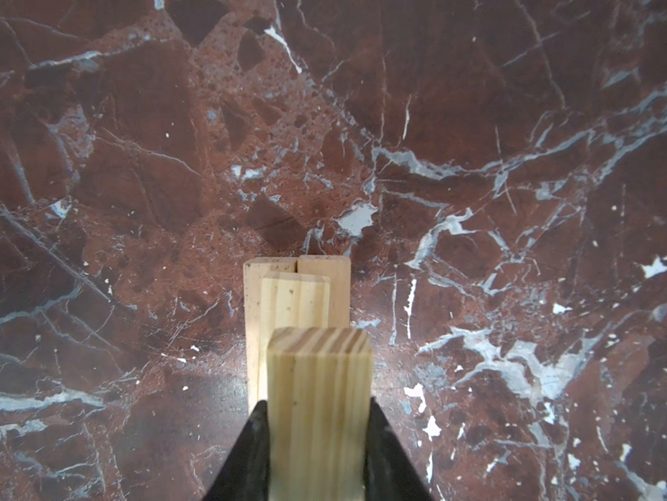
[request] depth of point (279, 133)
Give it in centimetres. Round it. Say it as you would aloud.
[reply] fifteen centimetres
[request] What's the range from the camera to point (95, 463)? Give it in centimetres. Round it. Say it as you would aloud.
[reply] seventeen centimetres
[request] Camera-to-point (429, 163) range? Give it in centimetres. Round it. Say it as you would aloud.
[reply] fifteen centimetres
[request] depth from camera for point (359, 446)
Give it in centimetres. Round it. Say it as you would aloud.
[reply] eight centimetres
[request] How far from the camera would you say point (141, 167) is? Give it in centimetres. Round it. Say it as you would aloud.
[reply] fifteen centimetres
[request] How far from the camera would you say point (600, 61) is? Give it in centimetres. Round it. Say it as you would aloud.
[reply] fifteen centimetres
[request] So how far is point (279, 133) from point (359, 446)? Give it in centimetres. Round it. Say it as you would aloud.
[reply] fourteen centimetres
